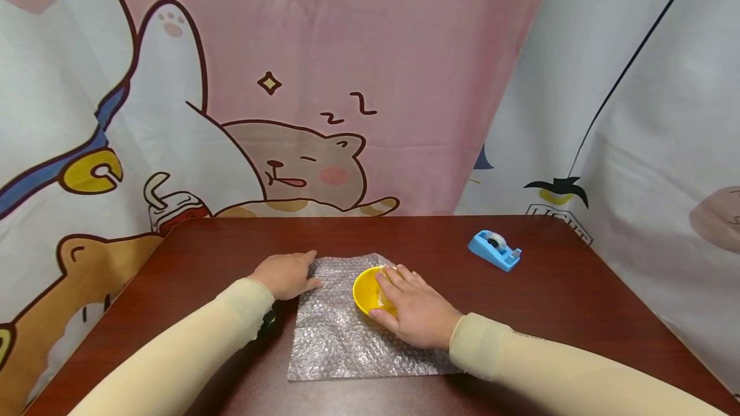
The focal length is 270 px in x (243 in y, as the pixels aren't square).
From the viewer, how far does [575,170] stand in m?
0.621

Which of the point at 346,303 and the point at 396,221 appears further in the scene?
the point at 396,221

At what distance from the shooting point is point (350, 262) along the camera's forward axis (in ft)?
1.931

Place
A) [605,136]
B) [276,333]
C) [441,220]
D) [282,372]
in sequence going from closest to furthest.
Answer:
[282,372] → [276,333] → [605,136] → [441,220]

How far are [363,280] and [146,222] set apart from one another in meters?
0.483

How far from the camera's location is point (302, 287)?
475mm

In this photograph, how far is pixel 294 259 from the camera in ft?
1.623

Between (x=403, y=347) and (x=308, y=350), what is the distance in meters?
0.153

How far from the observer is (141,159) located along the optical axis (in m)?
0.557

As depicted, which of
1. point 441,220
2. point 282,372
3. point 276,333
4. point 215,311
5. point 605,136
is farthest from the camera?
point 441,220

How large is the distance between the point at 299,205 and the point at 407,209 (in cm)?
27.6

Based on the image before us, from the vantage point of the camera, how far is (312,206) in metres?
0.693

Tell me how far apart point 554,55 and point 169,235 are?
89.4cm

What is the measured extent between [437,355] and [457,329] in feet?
0.358

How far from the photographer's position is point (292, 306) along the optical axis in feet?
1.644

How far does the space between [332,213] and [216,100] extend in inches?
14.45

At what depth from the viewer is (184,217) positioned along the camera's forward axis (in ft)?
2.299

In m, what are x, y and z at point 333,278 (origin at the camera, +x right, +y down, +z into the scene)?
(-0.059, 0.156, 0.556)

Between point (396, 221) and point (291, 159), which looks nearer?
point (291, 159)

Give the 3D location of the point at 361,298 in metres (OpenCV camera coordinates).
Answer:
(-0.001, 0.171, 0.469)

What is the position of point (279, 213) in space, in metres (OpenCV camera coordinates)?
(-0.216, 0.012, 0.709)

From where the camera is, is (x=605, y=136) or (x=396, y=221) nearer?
(x=605, y=136)

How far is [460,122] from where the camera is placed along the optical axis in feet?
1.681
